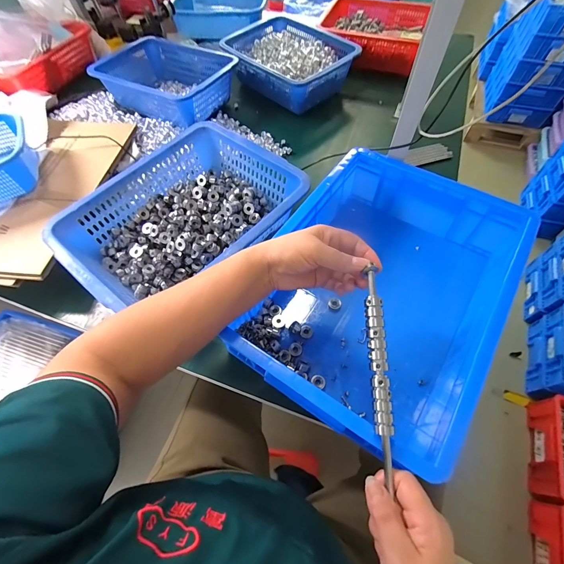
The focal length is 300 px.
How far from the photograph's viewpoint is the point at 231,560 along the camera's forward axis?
0.201m

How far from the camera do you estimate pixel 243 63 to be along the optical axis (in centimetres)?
77.5

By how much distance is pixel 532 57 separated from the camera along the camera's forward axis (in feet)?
4.931

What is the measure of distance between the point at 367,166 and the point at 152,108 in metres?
0.571

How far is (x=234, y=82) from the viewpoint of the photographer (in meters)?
0.835

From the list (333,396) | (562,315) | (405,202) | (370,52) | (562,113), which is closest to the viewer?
(333,396)

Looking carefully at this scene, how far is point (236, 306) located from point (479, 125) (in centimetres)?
220.6

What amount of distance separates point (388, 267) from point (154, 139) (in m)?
0.590

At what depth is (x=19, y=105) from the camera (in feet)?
2.201

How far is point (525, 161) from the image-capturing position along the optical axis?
6.040ft

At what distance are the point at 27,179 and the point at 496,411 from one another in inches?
60.46

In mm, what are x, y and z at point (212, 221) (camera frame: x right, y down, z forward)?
(-118, -103, 514)

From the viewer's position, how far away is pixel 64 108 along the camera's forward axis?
786mm

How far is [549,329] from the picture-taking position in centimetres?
112.8

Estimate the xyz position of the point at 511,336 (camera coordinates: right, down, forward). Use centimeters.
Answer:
(93.2, 22.1, 122.2)

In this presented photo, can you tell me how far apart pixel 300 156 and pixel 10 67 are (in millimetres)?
812

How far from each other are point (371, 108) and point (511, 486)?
4.188ft

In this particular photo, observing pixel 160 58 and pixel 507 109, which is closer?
pixel 160 58

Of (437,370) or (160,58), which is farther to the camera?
(160,58)

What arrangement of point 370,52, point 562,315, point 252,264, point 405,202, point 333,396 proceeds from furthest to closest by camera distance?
point 562,315 > point 370,52 > point 405,202 > point 333,396 > point 252,264

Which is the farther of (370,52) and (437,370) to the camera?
(370,52)

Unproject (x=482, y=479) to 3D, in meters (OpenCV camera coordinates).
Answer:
(0.702, 0.695, 1.055)

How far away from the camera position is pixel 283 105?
0.769 m
